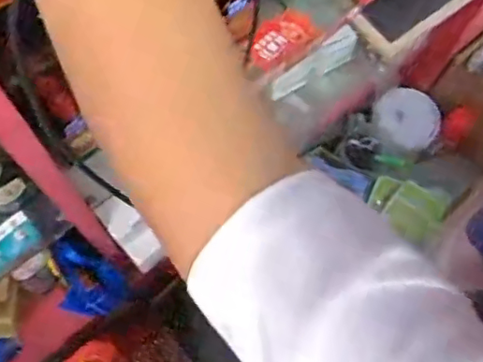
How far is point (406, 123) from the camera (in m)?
1.42
